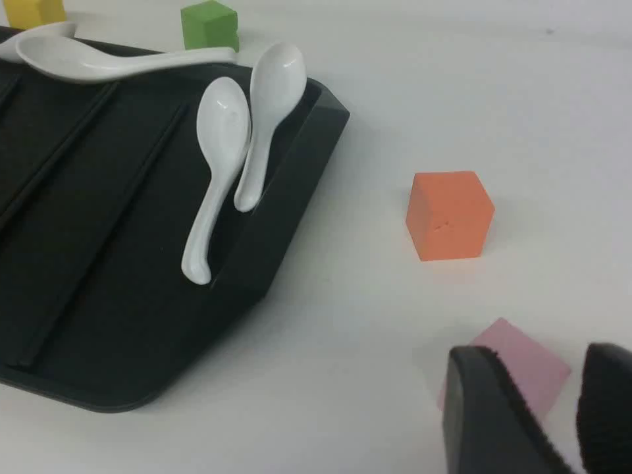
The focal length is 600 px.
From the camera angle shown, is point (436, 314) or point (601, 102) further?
point (601, 102)

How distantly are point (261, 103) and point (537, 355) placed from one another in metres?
0.253

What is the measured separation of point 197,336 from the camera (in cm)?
28.2

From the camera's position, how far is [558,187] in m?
0.397

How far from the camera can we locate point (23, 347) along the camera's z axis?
0.295 m

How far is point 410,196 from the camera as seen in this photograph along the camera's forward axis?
362 mm

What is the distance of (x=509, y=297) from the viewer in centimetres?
32.4

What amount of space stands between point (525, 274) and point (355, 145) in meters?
0.161

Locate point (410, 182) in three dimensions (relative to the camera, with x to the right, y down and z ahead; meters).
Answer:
(0.063, -0.037, 0.404)

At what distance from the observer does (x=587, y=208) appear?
381mm

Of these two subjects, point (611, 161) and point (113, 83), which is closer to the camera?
point (611, 161)

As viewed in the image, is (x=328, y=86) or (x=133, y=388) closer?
(x=133, y=388)

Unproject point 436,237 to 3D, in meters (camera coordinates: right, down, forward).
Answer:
(0.067, 0.001, 0.336)

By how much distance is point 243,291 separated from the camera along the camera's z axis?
0.297 m

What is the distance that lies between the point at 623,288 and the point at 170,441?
0.248m

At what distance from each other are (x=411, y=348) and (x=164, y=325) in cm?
12.7

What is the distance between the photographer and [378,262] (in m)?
0.347

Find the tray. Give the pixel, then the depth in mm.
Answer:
(128,309), 316 mm
